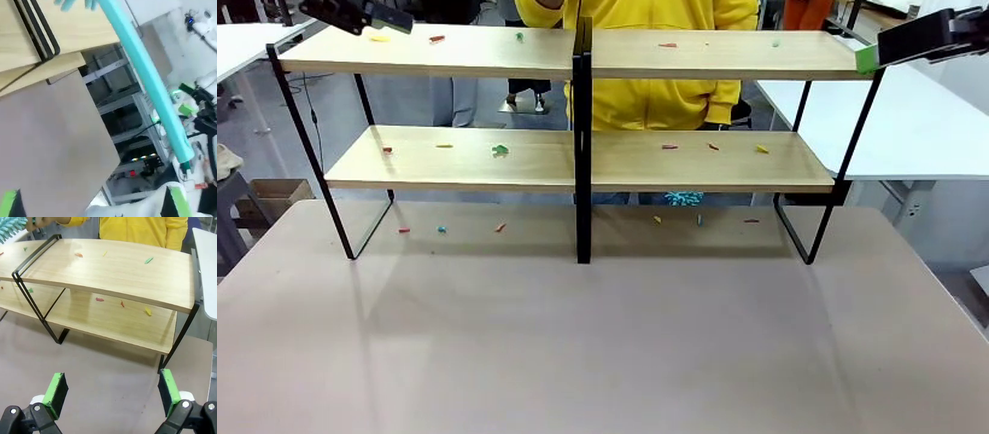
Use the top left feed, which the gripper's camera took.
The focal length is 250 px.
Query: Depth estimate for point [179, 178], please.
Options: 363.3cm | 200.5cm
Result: 200.5cm
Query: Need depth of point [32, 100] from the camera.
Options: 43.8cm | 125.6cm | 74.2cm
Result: 74.2cm
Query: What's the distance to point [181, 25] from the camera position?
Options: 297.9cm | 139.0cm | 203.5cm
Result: 297.9cm
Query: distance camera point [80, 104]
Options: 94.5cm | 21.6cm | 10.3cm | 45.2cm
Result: 94.5cm
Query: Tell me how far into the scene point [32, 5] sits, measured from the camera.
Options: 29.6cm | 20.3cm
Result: 29.6cm
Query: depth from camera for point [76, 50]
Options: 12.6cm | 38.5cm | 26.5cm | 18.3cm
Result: 38.5cm
